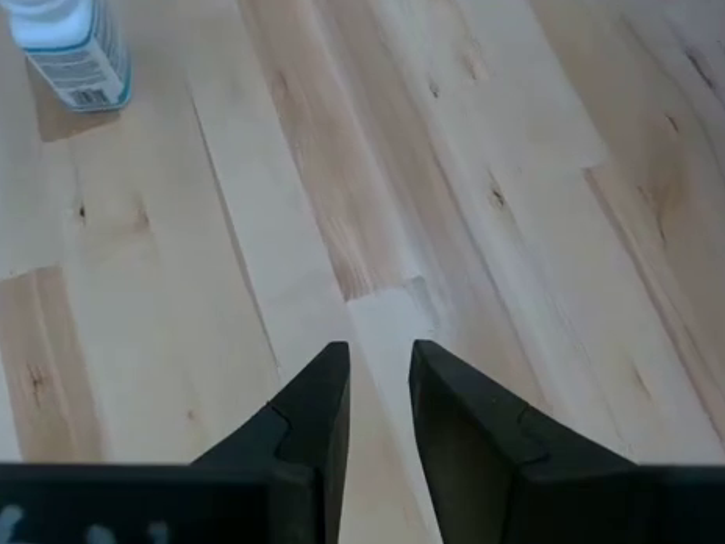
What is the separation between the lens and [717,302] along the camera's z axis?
28.1 cm

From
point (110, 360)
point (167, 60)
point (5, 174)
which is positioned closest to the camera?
point (110, 360)

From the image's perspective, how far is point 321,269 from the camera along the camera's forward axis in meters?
0.273

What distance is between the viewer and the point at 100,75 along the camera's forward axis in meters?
0.260

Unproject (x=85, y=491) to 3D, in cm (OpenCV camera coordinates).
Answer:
(-1.9, 1.5, 3.3)

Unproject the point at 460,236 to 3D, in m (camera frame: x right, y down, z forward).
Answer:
(0.053, -0.019, 0.283)

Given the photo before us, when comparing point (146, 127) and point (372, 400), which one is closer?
point (372, 400)

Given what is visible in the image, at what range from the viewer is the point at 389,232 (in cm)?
28.1

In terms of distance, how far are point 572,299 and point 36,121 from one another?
31.9 centimetres

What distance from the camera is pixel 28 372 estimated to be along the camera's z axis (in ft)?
0.817

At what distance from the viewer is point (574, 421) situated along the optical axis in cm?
26.0

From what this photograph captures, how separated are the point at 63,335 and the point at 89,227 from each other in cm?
6.0

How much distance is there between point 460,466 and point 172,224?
23.9 cm

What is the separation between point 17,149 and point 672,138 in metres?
0.381

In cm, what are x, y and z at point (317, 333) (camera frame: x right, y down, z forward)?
(-2.3, 3.2, 26.4)

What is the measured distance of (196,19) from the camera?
0.312m

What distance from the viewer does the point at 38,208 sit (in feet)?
0.894

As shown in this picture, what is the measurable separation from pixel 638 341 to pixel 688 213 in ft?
0.270

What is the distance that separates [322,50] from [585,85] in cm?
16.0

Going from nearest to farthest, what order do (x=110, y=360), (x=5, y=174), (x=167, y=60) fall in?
(x=110, y=360), (x=5, y=174), (x=167, y=60)

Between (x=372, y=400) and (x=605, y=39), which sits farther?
(x=605, y=39)

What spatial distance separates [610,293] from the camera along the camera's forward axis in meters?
0.279

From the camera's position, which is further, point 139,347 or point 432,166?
point 432,166
